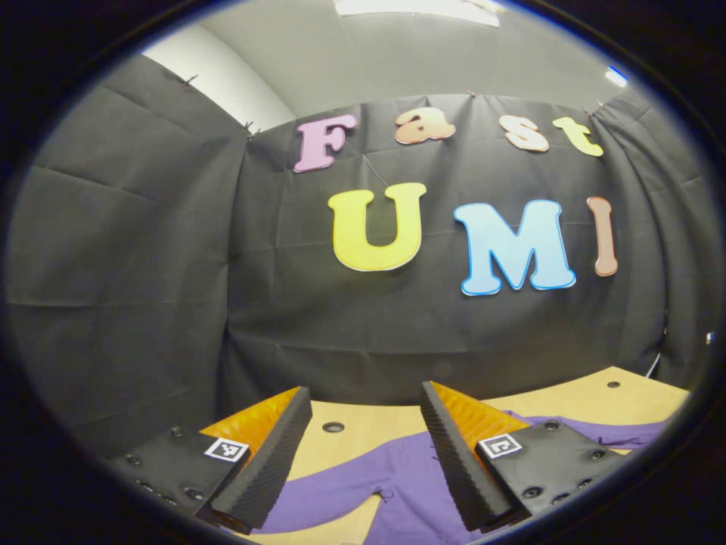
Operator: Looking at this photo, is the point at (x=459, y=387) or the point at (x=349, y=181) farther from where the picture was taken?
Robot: The point at (x=349, y=181)
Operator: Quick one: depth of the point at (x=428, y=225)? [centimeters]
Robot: Approx. 78.0 centimeters
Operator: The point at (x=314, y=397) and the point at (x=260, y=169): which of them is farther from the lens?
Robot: The point at (x=260, y=169)
